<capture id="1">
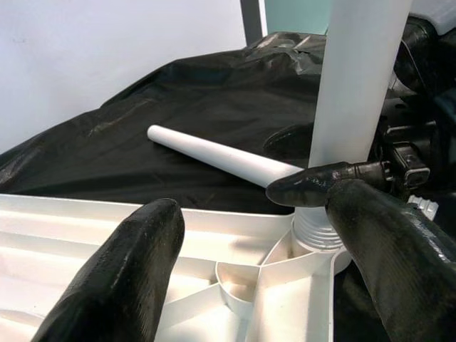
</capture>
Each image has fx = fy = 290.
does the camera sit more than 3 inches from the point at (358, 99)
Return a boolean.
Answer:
true
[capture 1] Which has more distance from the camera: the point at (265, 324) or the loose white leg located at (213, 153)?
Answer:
the loose white leg located at (213, 153)
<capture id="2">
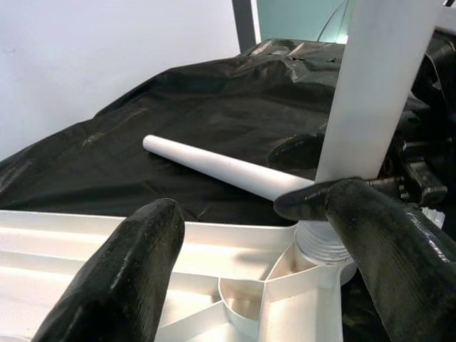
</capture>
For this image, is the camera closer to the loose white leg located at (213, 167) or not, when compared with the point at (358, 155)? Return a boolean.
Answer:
false
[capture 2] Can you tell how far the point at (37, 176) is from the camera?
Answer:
16.0 inches
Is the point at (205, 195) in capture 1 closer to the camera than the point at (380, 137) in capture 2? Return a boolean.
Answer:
false
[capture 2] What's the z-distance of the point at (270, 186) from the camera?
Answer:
11.6 inches
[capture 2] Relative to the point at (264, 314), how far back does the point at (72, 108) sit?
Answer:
13.3 inches
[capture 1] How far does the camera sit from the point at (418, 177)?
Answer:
6.8 inches
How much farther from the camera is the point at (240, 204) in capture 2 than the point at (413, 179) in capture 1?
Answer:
5.7 inches
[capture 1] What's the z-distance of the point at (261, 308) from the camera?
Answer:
8.2 inches
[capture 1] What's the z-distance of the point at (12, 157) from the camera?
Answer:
16.3 inches
